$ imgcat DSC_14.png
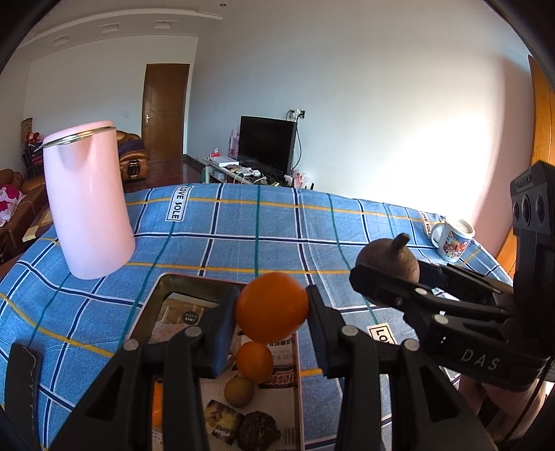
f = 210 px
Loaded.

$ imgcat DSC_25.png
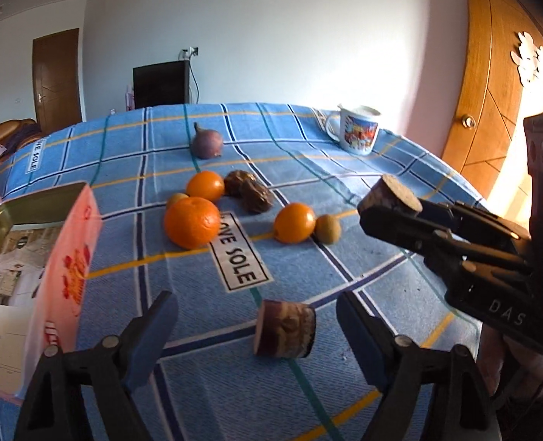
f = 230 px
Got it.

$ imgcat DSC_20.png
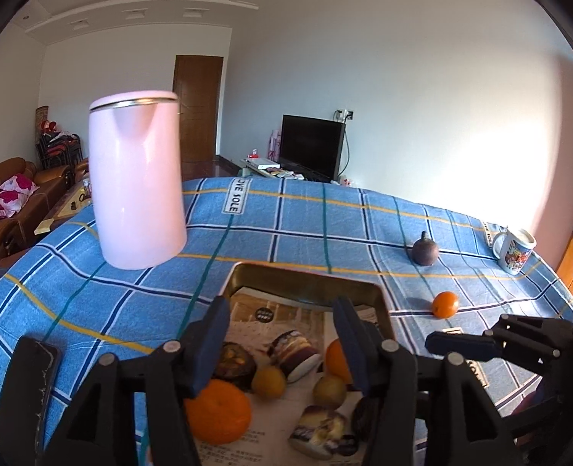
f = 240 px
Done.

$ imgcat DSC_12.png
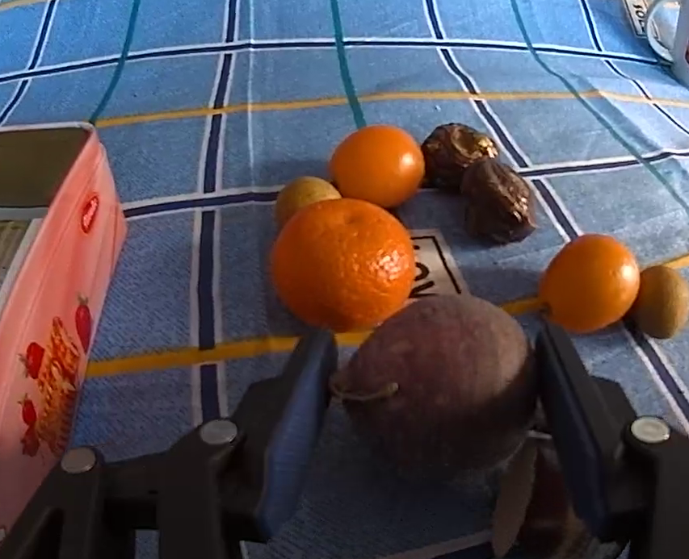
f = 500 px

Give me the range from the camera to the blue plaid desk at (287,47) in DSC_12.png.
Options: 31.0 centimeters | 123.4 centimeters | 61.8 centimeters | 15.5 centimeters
31.0 centimeters
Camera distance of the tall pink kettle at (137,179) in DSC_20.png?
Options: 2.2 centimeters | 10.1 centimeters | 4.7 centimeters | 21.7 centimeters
21.7 centimeters
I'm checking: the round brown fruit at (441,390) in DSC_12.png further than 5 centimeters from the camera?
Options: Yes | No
Yes
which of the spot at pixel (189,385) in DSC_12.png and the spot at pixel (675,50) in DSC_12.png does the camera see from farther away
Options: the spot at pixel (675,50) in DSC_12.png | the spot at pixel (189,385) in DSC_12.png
the spot at pixel (675,50) in DSC_12.png
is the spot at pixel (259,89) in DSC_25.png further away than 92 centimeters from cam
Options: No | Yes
Yes
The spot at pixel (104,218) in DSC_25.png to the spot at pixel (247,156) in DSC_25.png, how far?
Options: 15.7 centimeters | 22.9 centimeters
22.9 centimeters
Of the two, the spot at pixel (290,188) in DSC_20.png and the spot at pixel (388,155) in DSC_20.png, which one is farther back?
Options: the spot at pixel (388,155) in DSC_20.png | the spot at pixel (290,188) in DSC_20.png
the spot at pixel (388,155) in DSC_20.png
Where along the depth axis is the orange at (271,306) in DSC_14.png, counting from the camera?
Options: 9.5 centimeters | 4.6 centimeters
9.5 centimeters
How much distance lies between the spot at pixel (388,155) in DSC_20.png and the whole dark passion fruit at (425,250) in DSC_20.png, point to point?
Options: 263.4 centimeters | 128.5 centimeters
128.5 centimeters
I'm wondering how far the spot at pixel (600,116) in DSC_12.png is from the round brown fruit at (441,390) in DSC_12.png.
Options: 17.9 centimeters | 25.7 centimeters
25.7 centimeters
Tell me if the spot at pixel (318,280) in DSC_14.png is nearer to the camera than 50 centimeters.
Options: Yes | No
Yes
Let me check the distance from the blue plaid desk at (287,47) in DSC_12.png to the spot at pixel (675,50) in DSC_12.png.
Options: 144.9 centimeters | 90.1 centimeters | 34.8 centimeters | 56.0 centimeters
34.8 centimeters
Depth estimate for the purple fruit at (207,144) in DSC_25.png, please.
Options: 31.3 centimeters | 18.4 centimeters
31.3 centimeters
